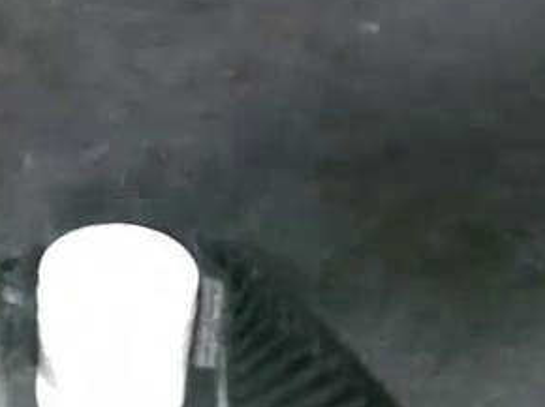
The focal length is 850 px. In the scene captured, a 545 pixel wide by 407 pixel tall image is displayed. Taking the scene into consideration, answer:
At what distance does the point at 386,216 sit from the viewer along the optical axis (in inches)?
5.22

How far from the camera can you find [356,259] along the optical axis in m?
0.138

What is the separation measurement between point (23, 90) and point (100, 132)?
0.013 meters

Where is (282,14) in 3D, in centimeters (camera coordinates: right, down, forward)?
(0.1, -2.6, 11.5)

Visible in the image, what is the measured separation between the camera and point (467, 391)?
0.152 metres

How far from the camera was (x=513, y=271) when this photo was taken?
0.137 m

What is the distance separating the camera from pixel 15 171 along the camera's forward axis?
0.417 feet

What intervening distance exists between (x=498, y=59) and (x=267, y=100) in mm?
31

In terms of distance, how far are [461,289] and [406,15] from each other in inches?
1.85

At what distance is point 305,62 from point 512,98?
0.028 m

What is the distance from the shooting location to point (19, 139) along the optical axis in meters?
0.124

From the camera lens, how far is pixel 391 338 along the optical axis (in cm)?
14.7

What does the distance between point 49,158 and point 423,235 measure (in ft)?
0.190

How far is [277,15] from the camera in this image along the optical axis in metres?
0.115

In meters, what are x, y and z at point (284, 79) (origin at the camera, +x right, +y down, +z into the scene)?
(0.002, -0.018, 0.121)

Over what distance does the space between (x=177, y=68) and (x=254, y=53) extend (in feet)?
0.036

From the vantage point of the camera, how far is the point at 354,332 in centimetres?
14.4

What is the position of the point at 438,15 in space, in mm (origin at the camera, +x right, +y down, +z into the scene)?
(21, -25, 114)
